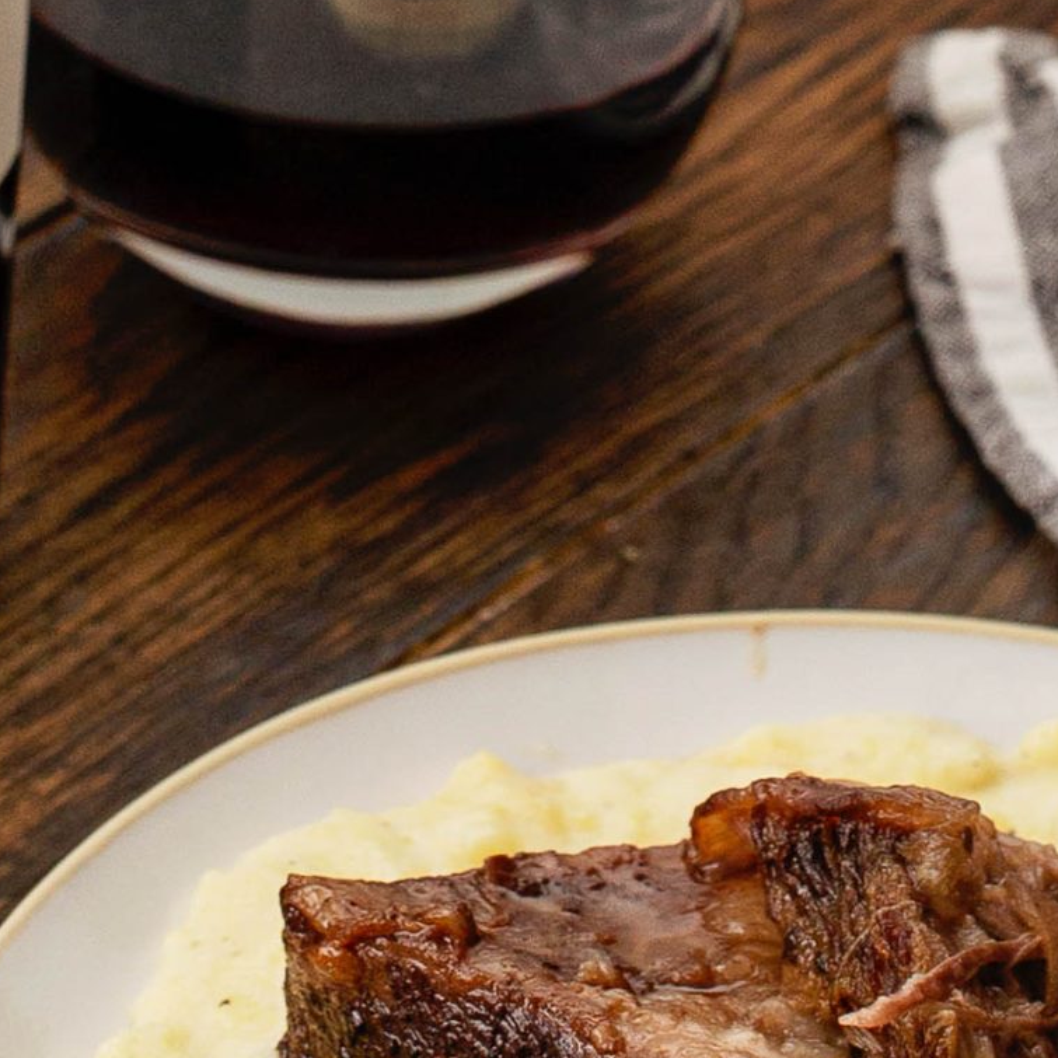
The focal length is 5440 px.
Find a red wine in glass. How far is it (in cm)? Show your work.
Position in the image: (374, 23)
Edge pixels: (37, 16), (733, 23)
Span in pixels = √((733 − 37)² + (23 − 16)²) = 696 px
Real span ≈ 8.9 cm
Depth = focal length × real span ÷ span in pixels = 5440 × 8.9 ÷ 696 = 69.6 cm
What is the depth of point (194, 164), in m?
0.692
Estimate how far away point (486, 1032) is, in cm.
55.7
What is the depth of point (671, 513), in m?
0.717
